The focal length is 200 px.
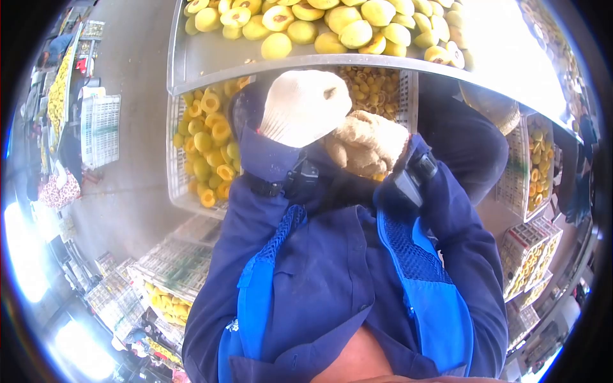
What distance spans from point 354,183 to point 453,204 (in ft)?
0.67

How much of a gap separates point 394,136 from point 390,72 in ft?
1.44

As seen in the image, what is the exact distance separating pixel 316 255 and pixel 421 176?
0.670 ft

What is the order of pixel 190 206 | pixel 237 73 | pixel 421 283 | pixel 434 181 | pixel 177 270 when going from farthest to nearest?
pixel 190 206
pixel 177 270
pixel 237 73
pixel 434 181
pixel 421 283

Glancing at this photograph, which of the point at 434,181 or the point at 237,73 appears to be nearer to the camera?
the point at 434,181

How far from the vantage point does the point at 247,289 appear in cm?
20.0

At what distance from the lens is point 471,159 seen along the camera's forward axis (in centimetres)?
28.9

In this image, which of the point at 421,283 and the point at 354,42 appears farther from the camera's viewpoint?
the point at 354,42

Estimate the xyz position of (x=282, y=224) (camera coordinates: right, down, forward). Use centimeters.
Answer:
(-3.9, 6.1, 32.9)

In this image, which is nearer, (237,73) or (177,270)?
(237,73)

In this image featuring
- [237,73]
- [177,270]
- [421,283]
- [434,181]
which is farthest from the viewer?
[177,270]

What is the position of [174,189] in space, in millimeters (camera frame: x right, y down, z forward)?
(-531, 3, 669)

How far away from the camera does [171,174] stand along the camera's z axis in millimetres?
640

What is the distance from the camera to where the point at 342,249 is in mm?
268

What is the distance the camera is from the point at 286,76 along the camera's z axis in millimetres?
212

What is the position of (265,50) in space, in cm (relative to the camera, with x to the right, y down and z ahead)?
(-8.4, -29.0, 33.3)

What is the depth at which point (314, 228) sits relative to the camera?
312 mm

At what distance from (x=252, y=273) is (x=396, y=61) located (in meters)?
0.41

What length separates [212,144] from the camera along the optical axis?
0.61 m

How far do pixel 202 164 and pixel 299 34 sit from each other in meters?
0.57

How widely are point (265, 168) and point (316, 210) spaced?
17.3cm

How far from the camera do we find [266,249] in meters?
0.26

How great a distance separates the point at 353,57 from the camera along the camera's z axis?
0.952ft
